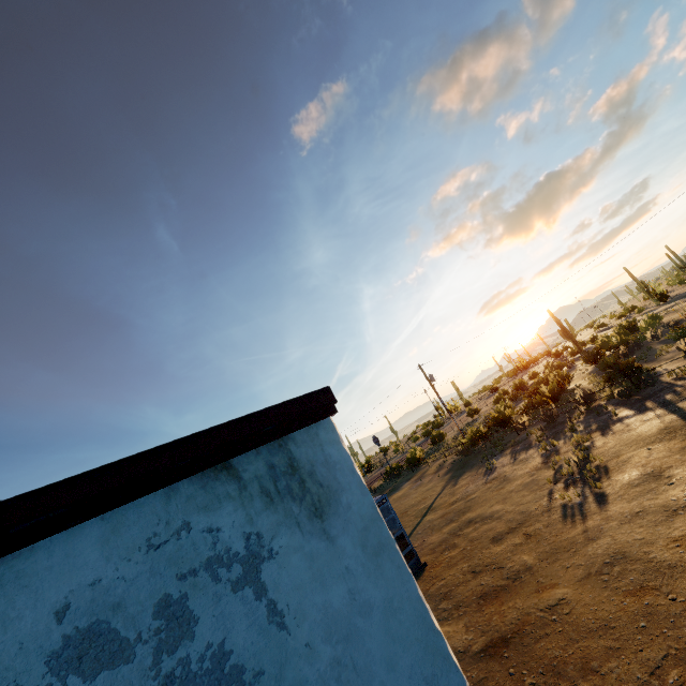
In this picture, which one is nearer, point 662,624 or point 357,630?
point 357,630

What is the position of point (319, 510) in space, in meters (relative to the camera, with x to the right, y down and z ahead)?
(-0.18, 1.31, 2.69)

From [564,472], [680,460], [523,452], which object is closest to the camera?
[680,460]

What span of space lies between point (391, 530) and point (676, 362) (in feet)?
65.4

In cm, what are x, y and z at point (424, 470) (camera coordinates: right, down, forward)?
(752, 1164, 3144)

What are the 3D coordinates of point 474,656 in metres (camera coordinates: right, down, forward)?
(2.61, 6.24, 6.83)

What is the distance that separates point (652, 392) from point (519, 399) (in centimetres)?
2609

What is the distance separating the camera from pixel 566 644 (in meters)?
5.90

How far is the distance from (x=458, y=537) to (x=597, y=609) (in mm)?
7292

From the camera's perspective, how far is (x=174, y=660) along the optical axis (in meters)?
1.88

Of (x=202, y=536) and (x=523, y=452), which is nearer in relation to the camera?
(x=202, y=536)

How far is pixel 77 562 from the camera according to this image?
1901 millimetres

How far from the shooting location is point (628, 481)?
10.1m

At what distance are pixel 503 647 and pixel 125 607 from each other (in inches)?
306

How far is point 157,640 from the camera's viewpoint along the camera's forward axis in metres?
1.89

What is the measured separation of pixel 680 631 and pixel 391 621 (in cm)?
569

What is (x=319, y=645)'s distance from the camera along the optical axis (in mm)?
2229

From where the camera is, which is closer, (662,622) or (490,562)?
(662,622)

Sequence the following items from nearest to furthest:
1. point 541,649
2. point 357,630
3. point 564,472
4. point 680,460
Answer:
1. point 357,630
2. point 541,649
3. point 680,460
4. point 564,472

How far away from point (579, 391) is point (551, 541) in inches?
614

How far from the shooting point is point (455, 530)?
13977 millimetres

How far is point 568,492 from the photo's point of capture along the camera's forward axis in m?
11.5

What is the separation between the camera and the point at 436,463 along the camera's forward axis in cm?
3128
